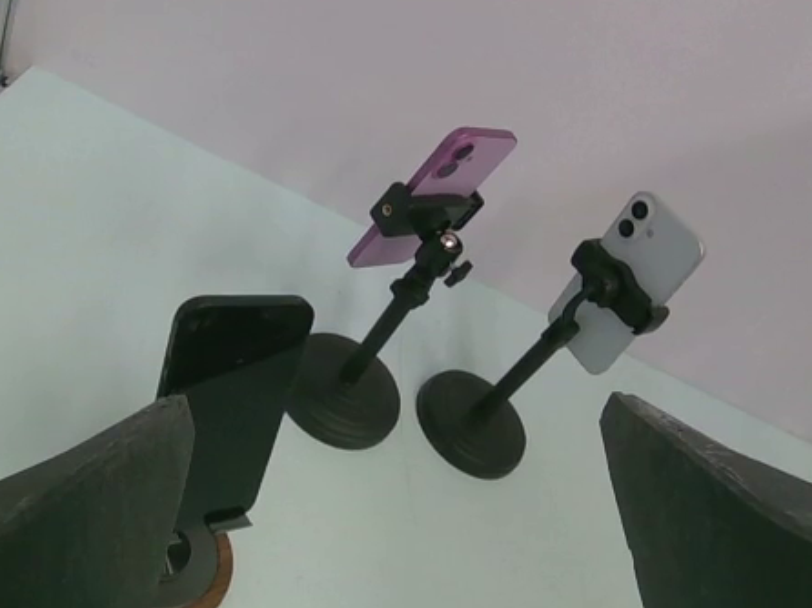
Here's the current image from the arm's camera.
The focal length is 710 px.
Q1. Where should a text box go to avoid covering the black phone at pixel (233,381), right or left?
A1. Right

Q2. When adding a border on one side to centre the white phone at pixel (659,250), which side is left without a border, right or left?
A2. Left

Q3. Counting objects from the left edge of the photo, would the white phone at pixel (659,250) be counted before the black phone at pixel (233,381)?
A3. No

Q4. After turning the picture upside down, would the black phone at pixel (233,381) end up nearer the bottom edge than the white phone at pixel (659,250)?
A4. No

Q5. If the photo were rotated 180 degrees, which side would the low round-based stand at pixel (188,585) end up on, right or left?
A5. Right

